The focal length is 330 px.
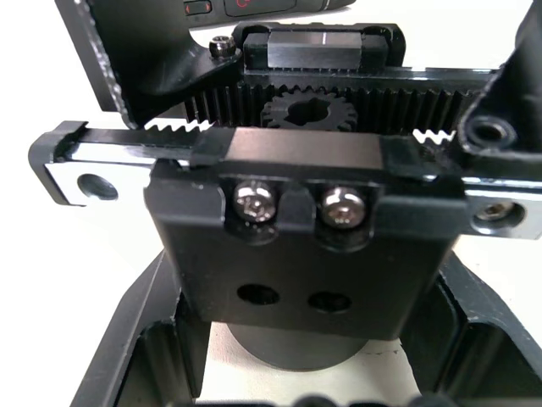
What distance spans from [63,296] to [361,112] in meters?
0.100

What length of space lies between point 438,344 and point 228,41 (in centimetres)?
6.9

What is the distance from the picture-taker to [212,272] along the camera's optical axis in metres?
0.050

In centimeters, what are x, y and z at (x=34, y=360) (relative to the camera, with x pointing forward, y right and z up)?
(8.9, -6.3, -4.2)

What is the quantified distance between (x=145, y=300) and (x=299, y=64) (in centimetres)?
5.4

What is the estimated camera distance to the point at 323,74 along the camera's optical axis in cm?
6.5

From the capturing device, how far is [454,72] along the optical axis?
6.3cm

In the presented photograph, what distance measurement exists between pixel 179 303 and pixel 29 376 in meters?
0.058

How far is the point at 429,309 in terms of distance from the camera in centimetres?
6.6

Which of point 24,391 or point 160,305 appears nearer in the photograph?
point 160,305

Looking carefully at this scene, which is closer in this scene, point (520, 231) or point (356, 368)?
point (520, 231)

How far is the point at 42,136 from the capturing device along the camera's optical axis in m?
0.058

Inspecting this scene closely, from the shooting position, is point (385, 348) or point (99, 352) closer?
point (99, 352)

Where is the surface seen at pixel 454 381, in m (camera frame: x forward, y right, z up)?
(0.062, 0.035, -0.034)

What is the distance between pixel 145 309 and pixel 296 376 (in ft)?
0.154

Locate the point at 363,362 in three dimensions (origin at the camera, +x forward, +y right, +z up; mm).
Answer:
(87, 25, -42)

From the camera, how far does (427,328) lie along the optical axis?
0.066 m

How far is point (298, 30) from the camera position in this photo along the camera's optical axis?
68 millimetres

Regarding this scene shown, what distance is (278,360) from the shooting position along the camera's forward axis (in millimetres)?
83

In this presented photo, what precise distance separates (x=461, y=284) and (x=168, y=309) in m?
0.055

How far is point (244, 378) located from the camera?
8.7 cm
